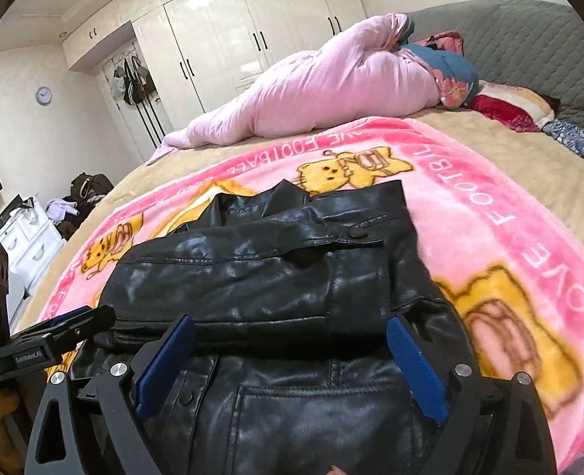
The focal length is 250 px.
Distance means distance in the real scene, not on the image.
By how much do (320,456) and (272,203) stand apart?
1.027 ft

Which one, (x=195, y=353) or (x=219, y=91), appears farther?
(x=219, y=91)

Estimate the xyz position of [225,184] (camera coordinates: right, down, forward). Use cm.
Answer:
(-15.7, -12.5, 56.4)

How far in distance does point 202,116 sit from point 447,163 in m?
1.172

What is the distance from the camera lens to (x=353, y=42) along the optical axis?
60.4 centimetres

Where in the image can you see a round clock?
(43, 95)

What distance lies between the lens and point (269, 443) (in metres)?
0.127

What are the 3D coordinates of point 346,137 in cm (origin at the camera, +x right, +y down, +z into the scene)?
(13.3, -24.4, 56.4)

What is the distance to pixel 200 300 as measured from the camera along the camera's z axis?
233 mm

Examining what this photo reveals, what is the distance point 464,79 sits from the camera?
24.46 inches

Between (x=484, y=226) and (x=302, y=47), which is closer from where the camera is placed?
(x=484, y=226)

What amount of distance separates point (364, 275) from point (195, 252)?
0.210 meters

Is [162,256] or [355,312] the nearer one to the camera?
[355,312]

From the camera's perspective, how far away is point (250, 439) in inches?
5.16

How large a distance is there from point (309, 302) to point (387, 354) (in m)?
0.074

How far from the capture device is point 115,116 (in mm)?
2532

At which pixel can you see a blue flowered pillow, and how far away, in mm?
(451,77), 627 mm

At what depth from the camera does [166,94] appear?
6.950 feet

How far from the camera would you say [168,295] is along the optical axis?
0.820 ft
